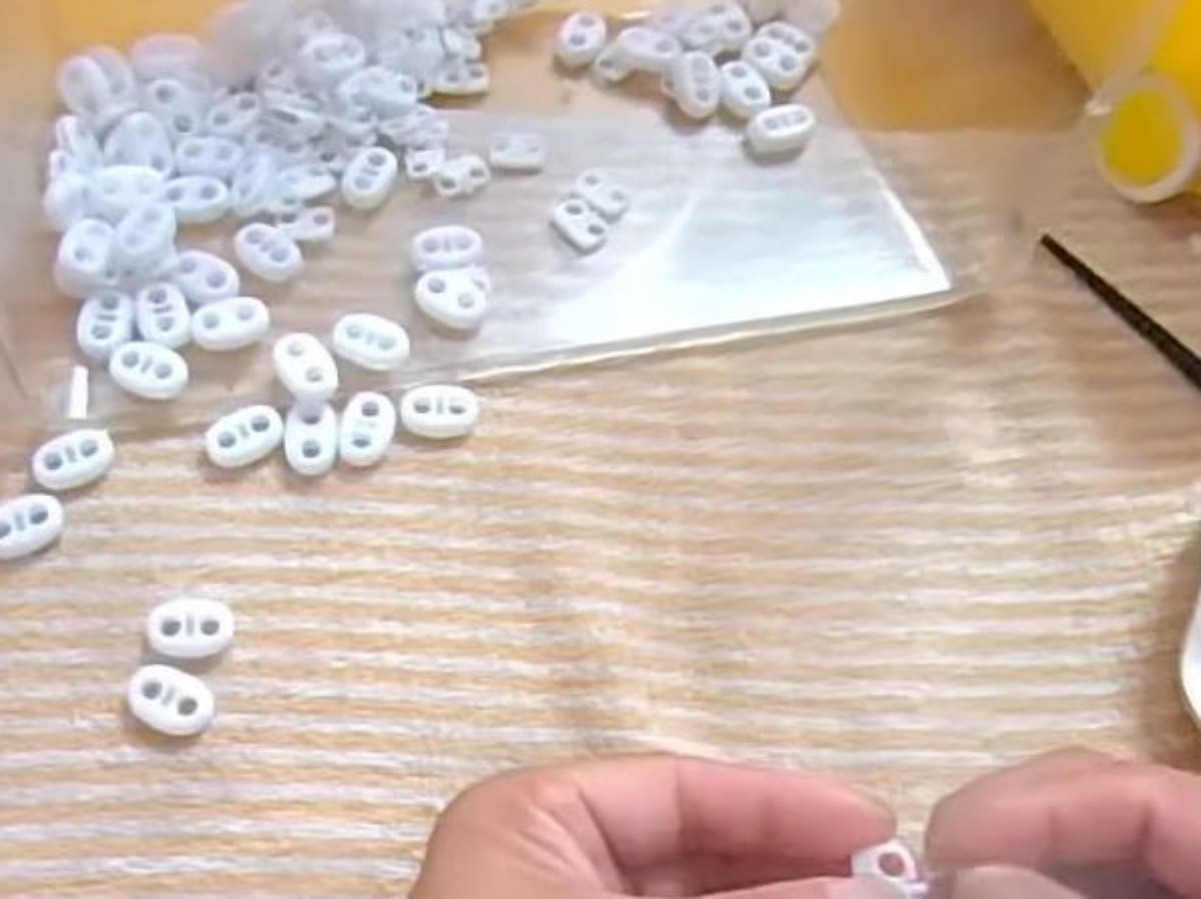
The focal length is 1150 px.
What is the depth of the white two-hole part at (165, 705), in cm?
29.7
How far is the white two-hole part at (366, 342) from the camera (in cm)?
33.5
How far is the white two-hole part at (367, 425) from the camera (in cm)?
32.8
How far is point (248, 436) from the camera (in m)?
0.326
